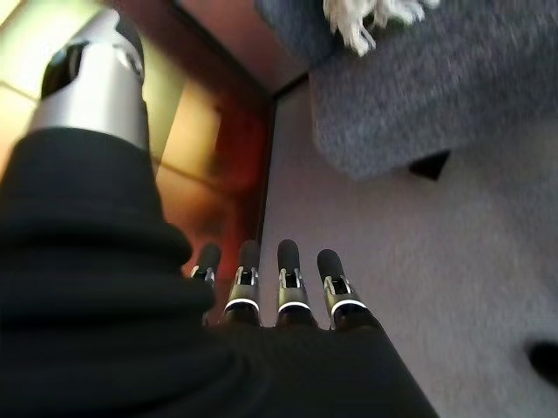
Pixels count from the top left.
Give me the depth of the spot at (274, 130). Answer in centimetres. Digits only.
129.4
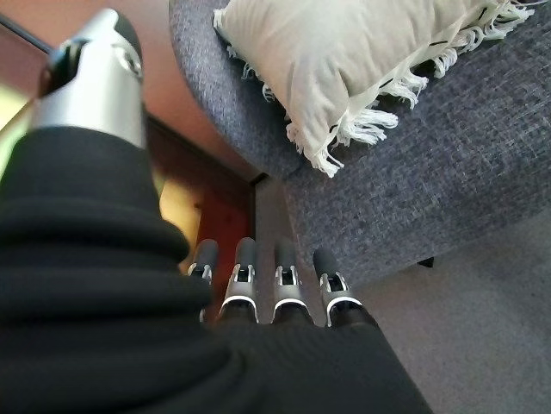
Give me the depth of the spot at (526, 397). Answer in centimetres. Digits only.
48.1
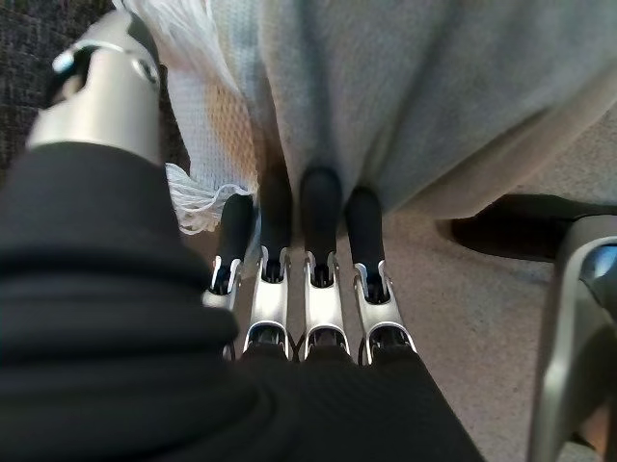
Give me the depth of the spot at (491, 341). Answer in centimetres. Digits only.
38.8
